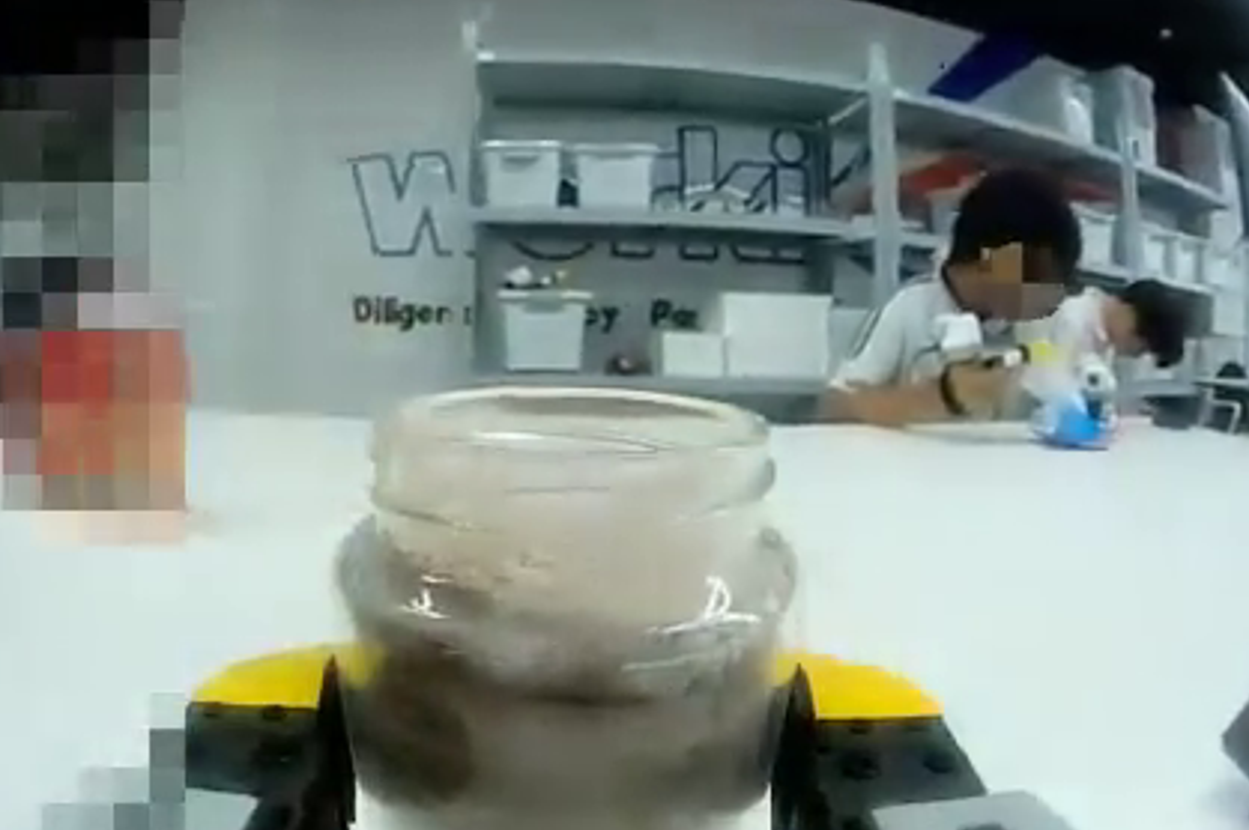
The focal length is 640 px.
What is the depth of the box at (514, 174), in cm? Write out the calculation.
True size ≈ 25.4 cm
Opposite edges: (485, 174), (560, 174)
Size in pixels = 560 - 485 = 75 px
Depth = focal length × true size / size in pixels = 640 × 25.4 / 75 = 216.7 cm
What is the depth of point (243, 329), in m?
2.531
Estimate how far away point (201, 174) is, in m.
2.463
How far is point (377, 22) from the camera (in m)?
2.565
